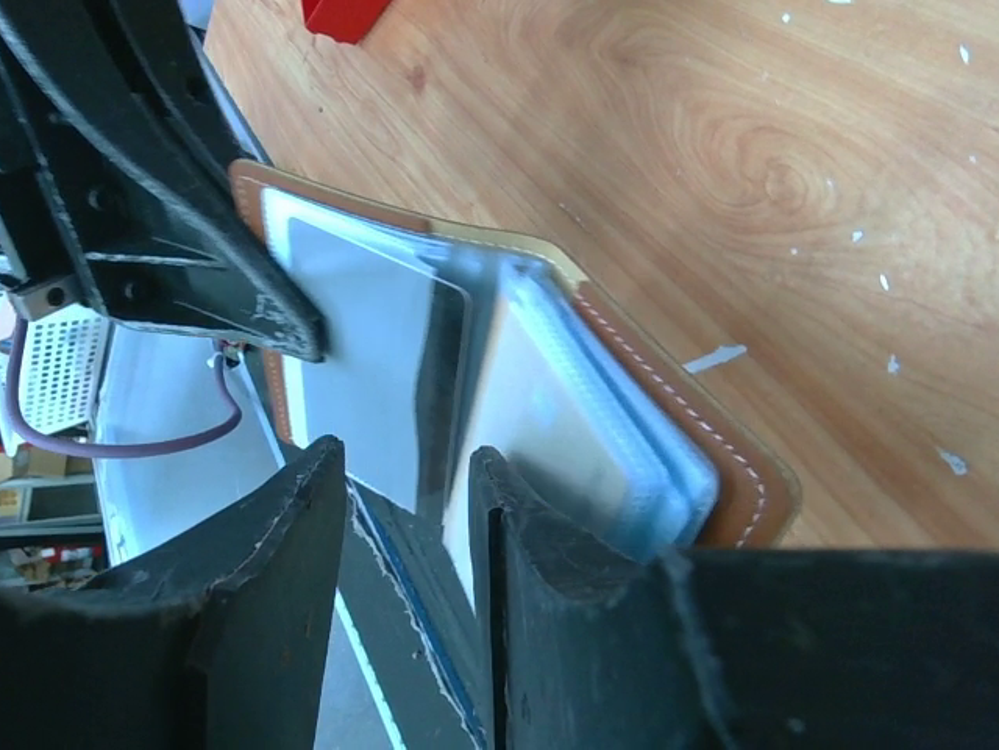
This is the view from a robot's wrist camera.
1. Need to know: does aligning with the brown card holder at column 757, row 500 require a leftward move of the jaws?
no
